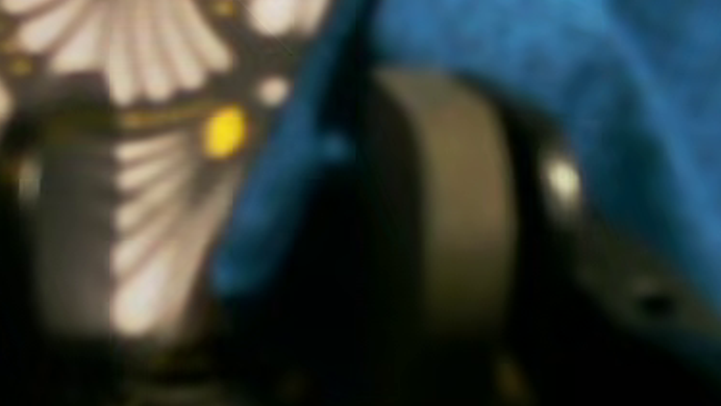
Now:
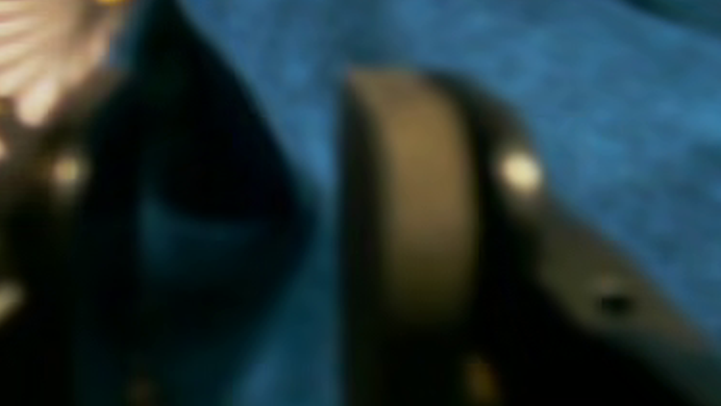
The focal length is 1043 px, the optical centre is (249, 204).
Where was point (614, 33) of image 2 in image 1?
out of view
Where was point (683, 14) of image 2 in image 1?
out of view
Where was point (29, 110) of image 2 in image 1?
[266, 13]
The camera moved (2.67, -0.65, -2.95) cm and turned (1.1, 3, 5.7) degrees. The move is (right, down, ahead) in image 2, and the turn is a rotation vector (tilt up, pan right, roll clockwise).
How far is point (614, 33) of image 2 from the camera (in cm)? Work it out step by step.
Match in image 1: out of view, so can't triangulate
Estimated depth ≈ 16.8 cm
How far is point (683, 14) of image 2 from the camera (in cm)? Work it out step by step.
Match in image 1: out of view, so can't triangulate
Estimated depth ≈ 16.9 cm
